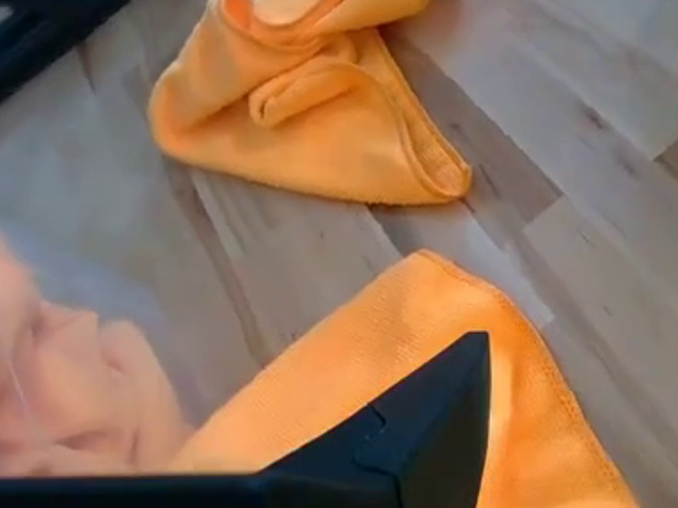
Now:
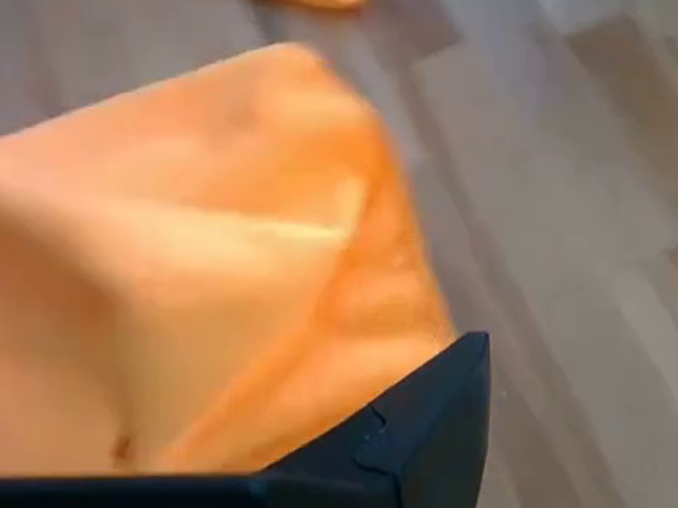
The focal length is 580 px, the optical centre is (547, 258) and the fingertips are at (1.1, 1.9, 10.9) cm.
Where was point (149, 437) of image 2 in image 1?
out of view
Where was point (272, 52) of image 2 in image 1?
[406, 266]
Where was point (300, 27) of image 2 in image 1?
[423, 227]
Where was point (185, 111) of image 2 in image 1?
[353, 335]
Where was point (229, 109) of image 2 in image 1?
[385, 326]
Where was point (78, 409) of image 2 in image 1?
out of view
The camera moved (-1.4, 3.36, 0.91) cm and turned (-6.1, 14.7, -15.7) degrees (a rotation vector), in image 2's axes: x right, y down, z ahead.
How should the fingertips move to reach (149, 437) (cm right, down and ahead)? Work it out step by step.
In image 1: out of view, so can't triangulate
Depth ≈ 17.4 cm
Right of the camera ≈ -12.1 cm
Down from the camera ≈ 5.4 cm
From the fingertips = (right, down, depth) - fingertips = (-12.1, 5.4, 17.4) - (1.1, 1.9, 10.9) = (-13.2, 3.5, 6.5) cm
Between the fingers? no
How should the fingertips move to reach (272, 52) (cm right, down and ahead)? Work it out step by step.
In image 1: (406, 266)
Lens distortion: small
Without the rotation = (406, 266) rotated by (6.1, -14.7, 15.7) degrees = (246, 137)
Parallax in y = 137 - 52 = 85 px
Pixels from centre = 137 - 258 = -121 px
Depth = (focal length * move down - pixels from centre * move ahead) / parallax = (580 * 3.36 - (-121) * 0.91) / 85 = (1948.8 - (-110.11)) / 85 = 2058.91 / 85 = 24.2 cm
Right of the camera ≈ -11.6 cm
Down from the camera ≈ -8.7 cm
From the fingertips = (right, down, depth) - fingertips = (-11.6, -8.7, 24.2) - (1.1, 1.9, 10.9) = (-12.7, -10.6, 13.3) cm
Between the fingers? no
